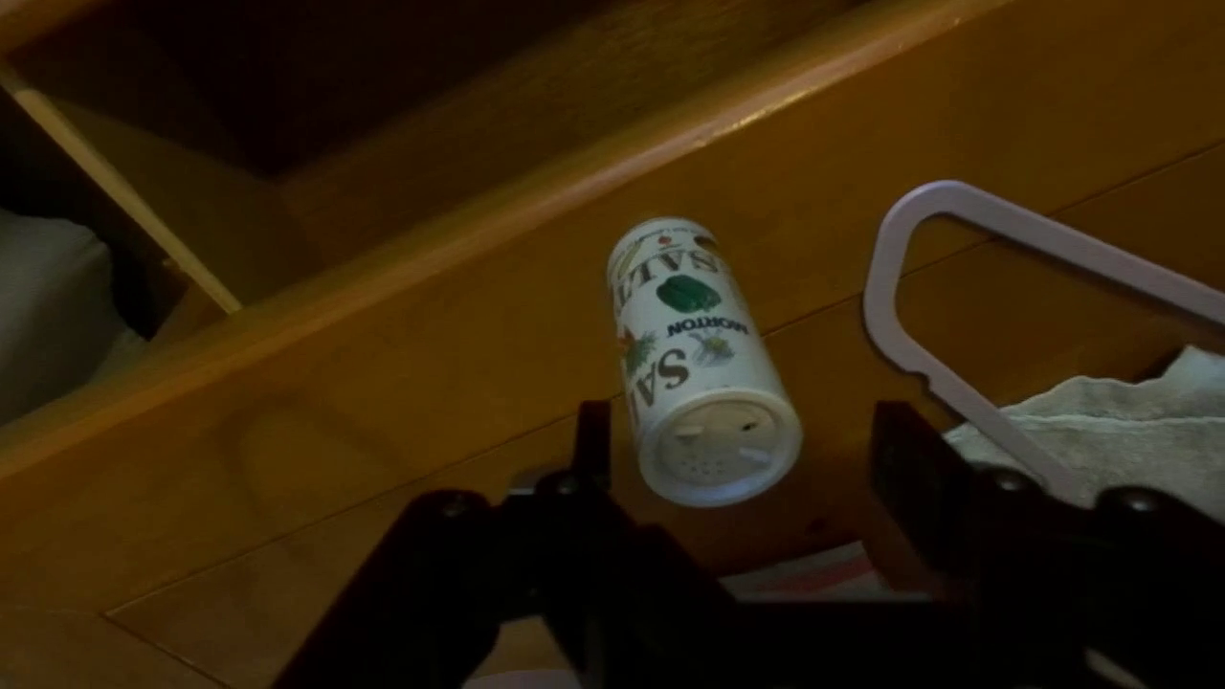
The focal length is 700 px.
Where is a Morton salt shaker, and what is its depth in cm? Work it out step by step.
Position in the image: (703, 354)
Endpoints: (626, 393), (758, 332)
Apparent size = √((758 − 626)² + (393 − 332)²) = 145 px
Actual size ≈ 3.7 cm
Depth = focal length × actual size ÷ apparent size = 700 × 3.7 ÷ 145 = 17.9 cm
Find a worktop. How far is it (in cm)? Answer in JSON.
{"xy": [431, 382], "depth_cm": 26.5}
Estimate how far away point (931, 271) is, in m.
0.256
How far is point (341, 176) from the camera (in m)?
0.478
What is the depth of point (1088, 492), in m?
0.318
